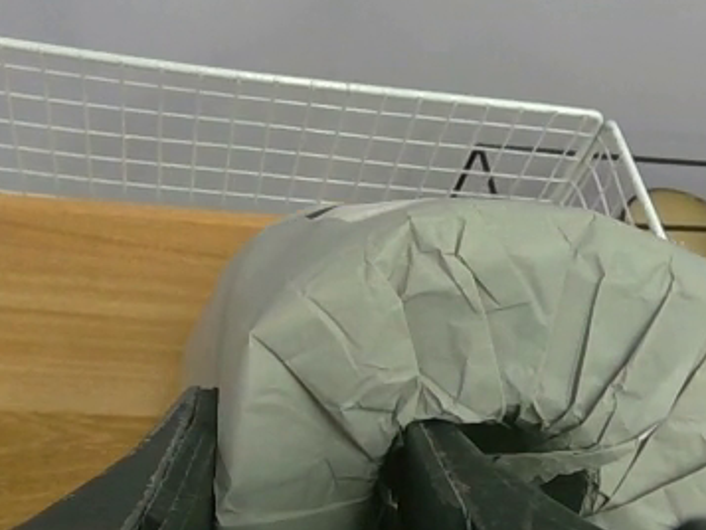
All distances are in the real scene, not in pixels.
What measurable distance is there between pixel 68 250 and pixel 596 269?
0.708ft

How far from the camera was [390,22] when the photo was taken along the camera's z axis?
639 millimetres

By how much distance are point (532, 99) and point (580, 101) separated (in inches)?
2.00

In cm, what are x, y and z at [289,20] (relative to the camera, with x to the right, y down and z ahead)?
(-5.0, -19.1, 61.9)

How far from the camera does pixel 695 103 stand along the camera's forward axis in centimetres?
78.6

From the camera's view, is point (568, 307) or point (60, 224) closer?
point (568, 307)

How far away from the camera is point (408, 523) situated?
115mm

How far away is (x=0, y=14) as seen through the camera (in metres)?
0.57

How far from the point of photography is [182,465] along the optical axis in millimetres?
100

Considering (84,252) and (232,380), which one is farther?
(84,252)

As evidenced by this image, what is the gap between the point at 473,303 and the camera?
0.394 ft

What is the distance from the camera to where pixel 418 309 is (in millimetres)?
120

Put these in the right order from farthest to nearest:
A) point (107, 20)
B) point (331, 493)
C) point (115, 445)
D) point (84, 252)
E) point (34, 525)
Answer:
point (107, 20) > point (84, 252) > point (115, 445) > point (331, 493) > point (34, 525)

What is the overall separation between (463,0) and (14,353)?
0.49 m

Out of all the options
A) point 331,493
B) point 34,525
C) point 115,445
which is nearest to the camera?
point 34,525

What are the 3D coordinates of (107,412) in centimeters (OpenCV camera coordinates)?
(-8.0, 4.8, 24.9)

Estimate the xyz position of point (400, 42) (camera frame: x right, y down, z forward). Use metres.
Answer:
(0.039, -0.184, 0.657)

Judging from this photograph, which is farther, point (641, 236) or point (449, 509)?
point (641, 236)

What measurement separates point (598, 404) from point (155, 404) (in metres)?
0.17

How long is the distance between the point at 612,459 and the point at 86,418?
0.18 metres

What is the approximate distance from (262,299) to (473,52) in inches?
23.51

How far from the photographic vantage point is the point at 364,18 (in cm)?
63.1

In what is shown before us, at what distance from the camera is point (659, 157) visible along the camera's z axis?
2.756 feet
